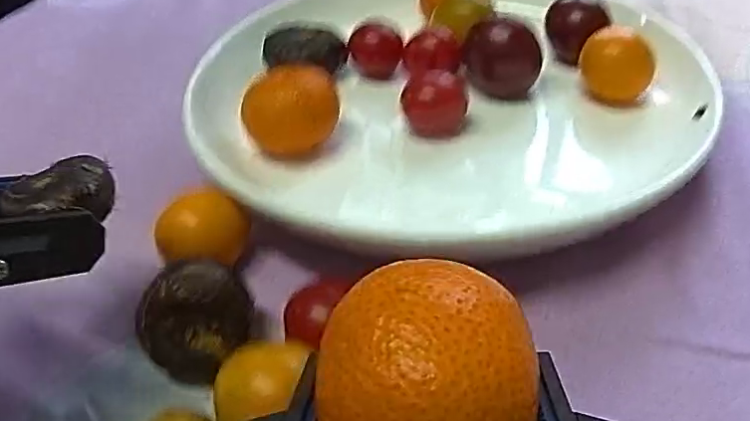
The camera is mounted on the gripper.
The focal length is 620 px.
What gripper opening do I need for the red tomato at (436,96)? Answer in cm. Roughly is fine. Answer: 3 centimetres
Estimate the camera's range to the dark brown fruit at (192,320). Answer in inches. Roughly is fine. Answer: 8 inches
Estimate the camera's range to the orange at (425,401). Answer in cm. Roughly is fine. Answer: 9 centimetres
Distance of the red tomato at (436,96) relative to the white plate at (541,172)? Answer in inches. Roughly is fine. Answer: 2 inches
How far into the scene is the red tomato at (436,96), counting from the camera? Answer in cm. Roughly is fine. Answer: 27 centimetres
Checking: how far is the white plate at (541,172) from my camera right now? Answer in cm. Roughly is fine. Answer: 26 centimetres
